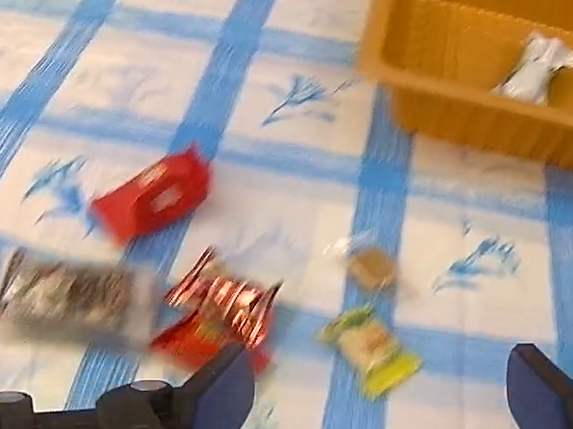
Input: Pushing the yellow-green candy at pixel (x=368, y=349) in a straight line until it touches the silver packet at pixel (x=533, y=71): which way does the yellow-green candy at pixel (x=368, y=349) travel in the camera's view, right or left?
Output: right
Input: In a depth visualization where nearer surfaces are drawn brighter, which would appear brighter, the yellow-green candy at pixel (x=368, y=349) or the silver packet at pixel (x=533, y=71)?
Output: the yellow-green candy
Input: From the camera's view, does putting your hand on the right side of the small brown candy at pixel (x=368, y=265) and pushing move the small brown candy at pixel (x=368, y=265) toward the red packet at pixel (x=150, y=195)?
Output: yes
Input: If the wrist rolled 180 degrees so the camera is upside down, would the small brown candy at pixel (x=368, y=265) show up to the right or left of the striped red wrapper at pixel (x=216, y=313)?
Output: left
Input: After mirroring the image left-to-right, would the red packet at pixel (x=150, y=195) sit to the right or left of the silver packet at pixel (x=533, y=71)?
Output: right
